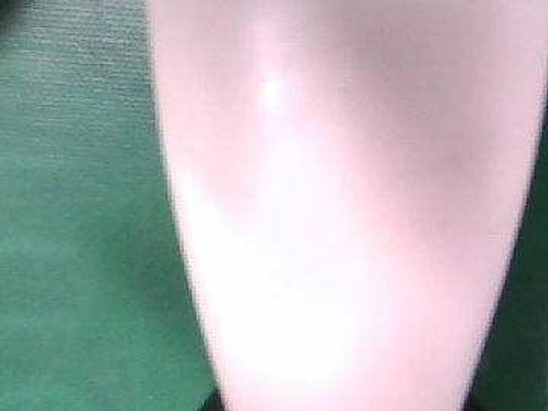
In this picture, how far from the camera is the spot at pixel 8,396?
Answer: 7.6 inches
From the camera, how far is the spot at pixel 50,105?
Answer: 6.3 inches
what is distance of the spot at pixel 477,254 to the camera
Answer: 3.2 inches
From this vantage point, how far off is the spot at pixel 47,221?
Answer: 6.7 inches
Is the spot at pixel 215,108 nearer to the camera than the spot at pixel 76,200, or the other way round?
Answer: the spot at pixel 215,108
